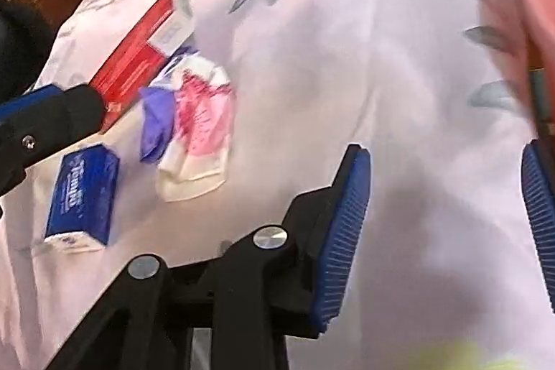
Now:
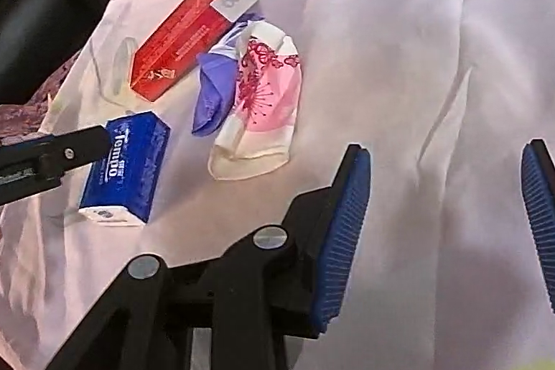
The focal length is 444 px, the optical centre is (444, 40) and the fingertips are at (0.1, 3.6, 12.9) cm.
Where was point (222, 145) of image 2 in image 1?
[167, 169]
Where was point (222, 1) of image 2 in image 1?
[159, 36]
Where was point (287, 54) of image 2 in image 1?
[219, 84]
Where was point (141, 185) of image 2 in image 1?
[98, 211]
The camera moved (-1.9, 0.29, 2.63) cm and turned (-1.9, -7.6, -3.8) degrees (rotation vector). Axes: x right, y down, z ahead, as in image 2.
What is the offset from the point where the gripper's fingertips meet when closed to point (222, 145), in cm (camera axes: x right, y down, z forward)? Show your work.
Same point in image 1: (167, 169)
Lens distortion: too large to triangulate
Depth: about 21.0 cm
Right of the camera: about -11.8 cm
Down from the camera: about 5.6 cm
From the fingertips = (right, down, depth) - fingertips = (-11.8, 5.6, 21.0) - (0.1, 3.6, 12.9) = (-11.9, 2.0, 8.1) cm
Between the fingers? no
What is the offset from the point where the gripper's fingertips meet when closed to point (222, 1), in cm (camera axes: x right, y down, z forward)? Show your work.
Same point in image 1: (159, 36)
Lens distortion: too large to triangulate
Depth: about 27.4 cm
Right of the camera: about -15.1 cm
Down from the camera: about -2.7 cm
From the fingertips = (right, down, depth) - fingertips = (-15.1, -2.7, 27.4) - (0.1, 3.6, 12.9) = (-15.2, -6.3, 14.5) cm
Between the fingers? no
